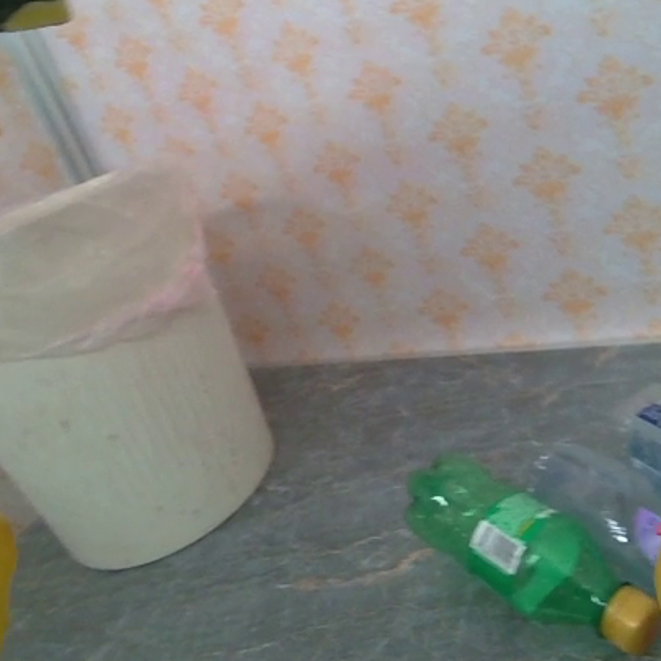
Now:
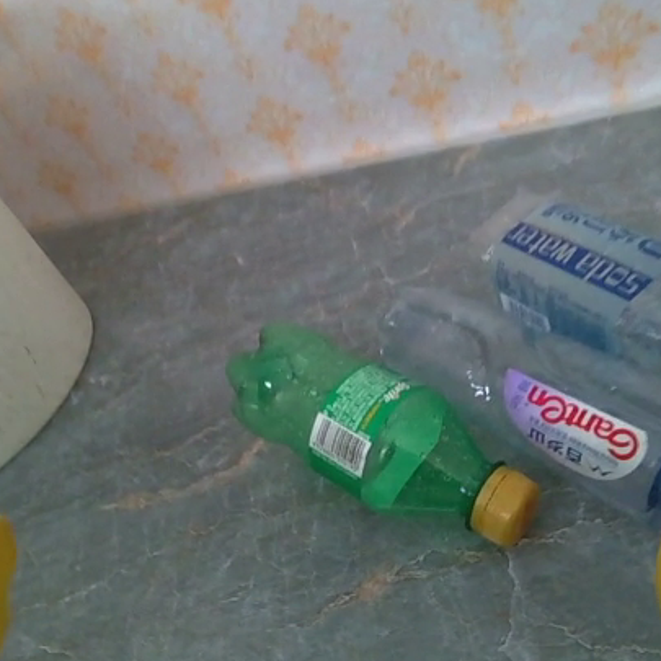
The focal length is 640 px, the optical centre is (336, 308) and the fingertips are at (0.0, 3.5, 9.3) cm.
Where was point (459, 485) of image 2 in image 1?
[593, 596]
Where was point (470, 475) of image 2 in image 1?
[603, 589]
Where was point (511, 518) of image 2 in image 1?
[637, 626]
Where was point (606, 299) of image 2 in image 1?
out of view
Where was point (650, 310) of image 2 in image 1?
out of view
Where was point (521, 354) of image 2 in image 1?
[651, 499]
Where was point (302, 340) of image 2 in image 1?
[468, 468]
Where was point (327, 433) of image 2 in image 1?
[487, 536]
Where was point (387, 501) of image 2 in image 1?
[532, 603]
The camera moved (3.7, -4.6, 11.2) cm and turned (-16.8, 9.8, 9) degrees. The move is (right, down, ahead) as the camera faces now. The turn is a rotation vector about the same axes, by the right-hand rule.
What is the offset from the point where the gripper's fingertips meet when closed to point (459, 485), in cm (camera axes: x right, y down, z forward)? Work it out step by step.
Same point in image 1: (593, 596)
Lens distortion: small
Without the rotation = (593, 596) rotated by (16.8, -9.8, -9) degrees = (482, 353)
Shift in y = 353 − 485 = -132 px
Pixels from centre = 353 − 308 = 45 px
Depth = (focal length × move down − pixels from centre × move ahead) ÷ shift = (640 × (-4.6) − 45 × 11.2) ÷ (-132) = (-2944 − 504) ÷ (-132) = -3448 ÷ (-132) = 26.1 cm
Right of the camera = (x − centre x) × depth ÷ focal length = (459 − 336) × 26.1 ÷ 640 = 5.0 cm
Down from the camera = (y − centre y) × depth ÷ focal length = (485 − 308) × 26.1 ÷ 640 = 7.2 cm
From the fingertips = (right, down, depth) − fingertips = (5.0, 7.2, 26.1) − (0.0, 3.5, 9.3) = (5.0, 3.7, 16.8) cm
Would the fingertips close on that exact spot? no
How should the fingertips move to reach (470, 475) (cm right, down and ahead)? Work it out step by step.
Same point in image 1: (603, 589)
Lens distortion: small
Without the rotation = (603, 589) rotated by (16.8, -9.8, -9) degrees = (490, 346)
Shift in y = 346 − 475 = -129 px
Pixels from centre = 346 − 308 = 38 px
Depth = (focal length × move down − pixels from centre × move ahead) ÷ shift = (640 × (-4.6) − 38 × 11.2) ÷ (-129) = (-2944 − 425.6) ÷ (-129) = -3369.6 ÷ (-129) = 26.1 cm
Right of the camera = (x − centre x) × depth ÷ focal length = (470 − 336) × 26.1 ÷ 640 = 5.5 cm
Down from the camera = (y − centre y) × depth ÷ focal length = (475 − 308) × 26.1 ÷ 640 = 6.8 cm
From the fingertips = (right, down, depth) − fingertips = (5.5, 6.8, 26.1) − (0.0, 3.5, 9.3) = (5.5, 3.3, 16.8) cm
Would the fingertips close on that exact spot? no
